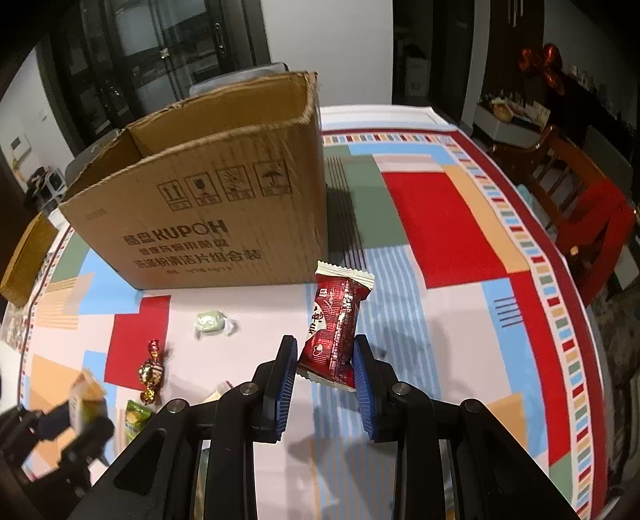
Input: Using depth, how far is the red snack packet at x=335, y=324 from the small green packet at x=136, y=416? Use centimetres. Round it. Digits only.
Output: 21
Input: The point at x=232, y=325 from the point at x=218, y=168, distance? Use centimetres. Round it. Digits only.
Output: 14
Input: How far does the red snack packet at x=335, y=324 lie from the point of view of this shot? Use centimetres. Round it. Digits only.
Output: 11
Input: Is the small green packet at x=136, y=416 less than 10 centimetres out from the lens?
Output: no
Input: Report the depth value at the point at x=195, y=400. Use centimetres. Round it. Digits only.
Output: 17
